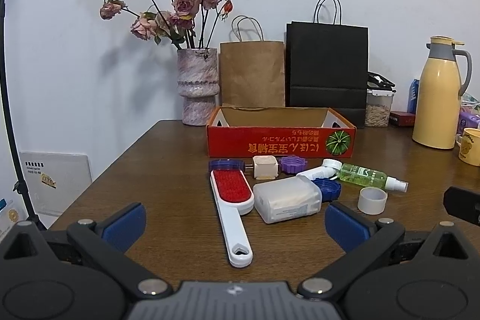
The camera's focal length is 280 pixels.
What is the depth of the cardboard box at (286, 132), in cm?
61.7
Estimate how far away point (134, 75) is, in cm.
94.9
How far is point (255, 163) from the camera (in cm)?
50.4
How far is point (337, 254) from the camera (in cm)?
30.2
